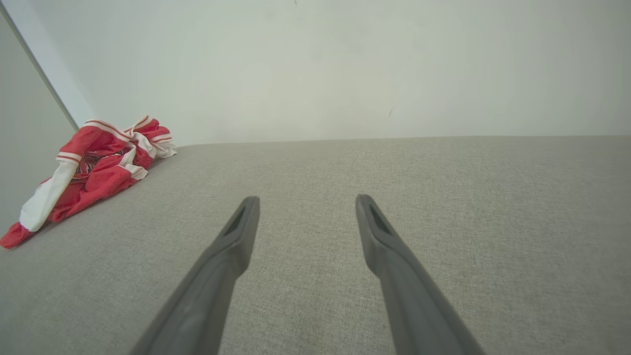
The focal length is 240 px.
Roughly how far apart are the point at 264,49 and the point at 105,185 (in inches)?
17.50

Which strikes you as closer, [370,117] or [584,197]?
[584,197]

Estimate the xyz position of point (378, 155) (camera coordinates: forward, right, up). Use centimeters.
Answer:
(34.8, 8.9, 6.1)

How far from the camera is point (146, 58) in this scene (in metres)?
0.703

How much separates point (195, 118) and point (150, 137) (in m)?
0.301

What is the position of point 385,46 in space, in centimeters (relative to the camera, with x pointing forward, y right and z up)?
(48.1, 13.9, 30.6)

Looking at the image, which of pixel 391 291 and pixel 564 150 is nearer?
pixel 391 291

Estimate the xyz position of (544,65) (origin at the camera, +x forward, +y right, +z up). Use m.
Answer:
(0.407, 0.405, 0.234)

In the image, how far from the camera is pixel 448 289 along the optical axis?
0.167m

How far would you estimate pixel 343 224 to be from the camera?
23.6cm

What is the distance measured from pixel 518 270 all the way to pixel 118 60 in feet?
3.565

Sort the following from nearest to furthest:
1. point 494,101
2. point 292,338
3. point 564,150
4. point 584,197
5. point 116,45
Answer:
point 292,338
point 584,197
point 564,150
point 494,101
point 116,45

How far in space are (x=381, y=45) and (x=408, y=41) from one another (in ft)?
0.169

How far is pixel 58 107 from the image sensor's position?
32.32 inches

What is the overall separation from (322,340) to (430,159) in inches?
9.98

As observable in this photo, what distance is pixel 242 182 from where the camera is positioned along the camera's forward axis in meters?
0.342

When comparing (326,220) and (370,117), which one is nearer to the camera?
(326,220)

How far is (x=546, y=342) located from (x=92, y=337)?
340mm

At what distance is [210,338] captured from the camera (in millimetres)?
61

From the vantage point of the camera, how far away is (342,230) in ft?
0.756

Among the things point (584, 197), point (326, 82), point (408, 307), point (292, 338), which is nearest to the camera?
point (408, 307)

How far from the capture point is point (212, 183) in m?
0.355

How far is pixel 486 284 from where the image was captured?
16.4cm
